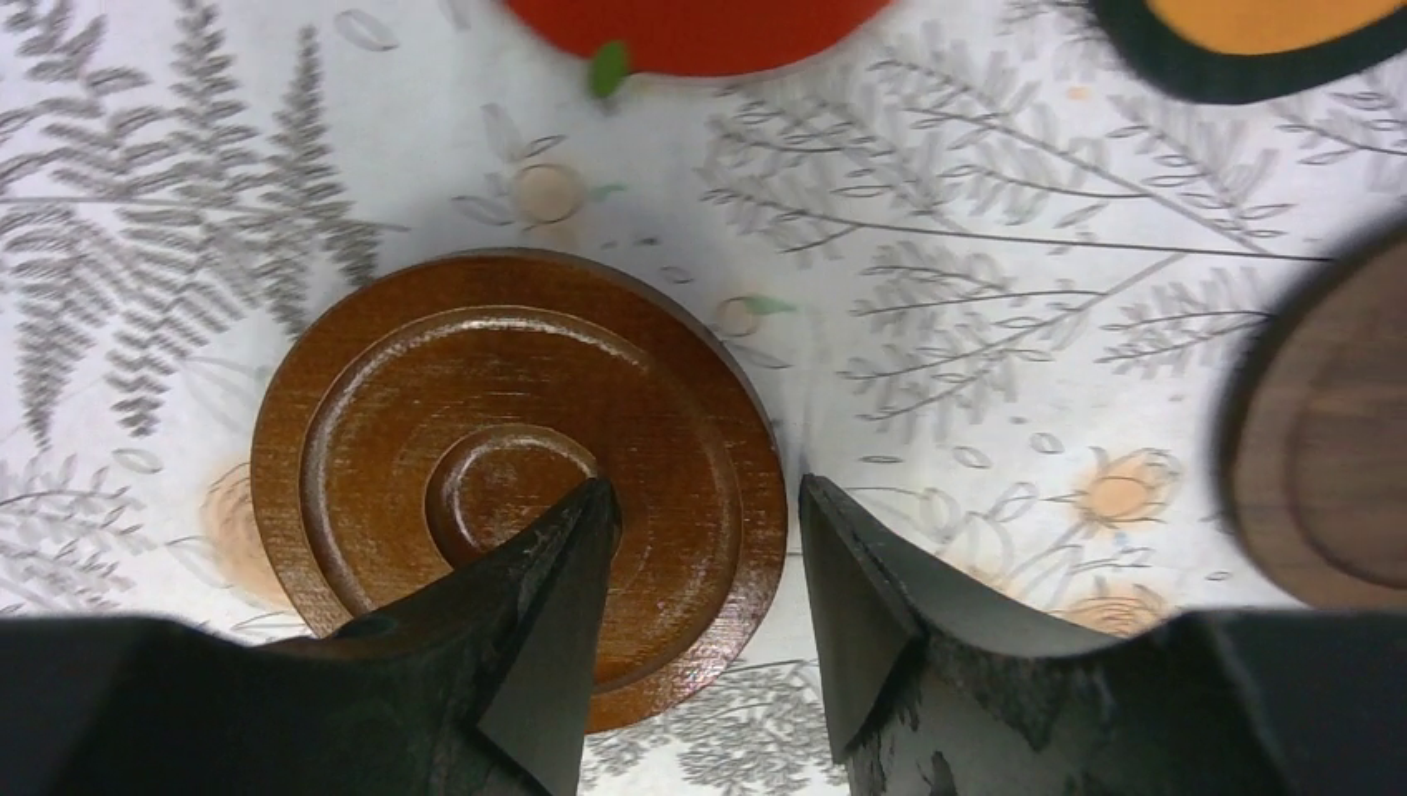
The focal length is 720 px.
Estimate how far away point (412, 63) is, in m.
0.127
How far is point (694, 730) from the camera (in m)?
0.176
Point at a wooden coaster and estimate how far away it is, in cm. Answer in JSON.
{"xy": [500, 377], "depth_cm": 13.6}
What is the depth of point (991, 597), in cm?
8.5
